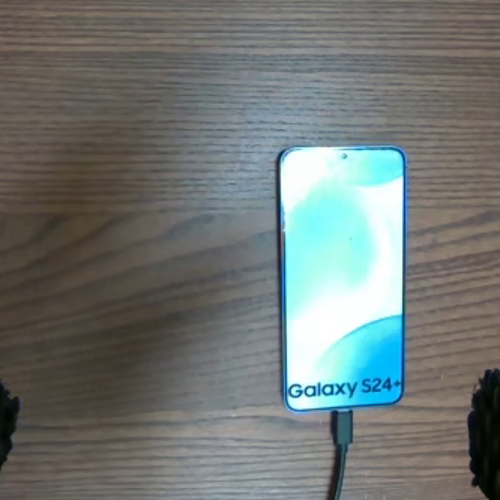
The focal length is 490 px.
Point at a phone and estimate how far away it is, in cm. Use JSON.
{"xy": [343, 278], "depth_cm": 29.0}
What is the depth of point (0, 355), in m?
0.279
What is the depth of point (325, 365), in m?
0.294
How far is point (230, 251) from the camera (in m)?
0.289
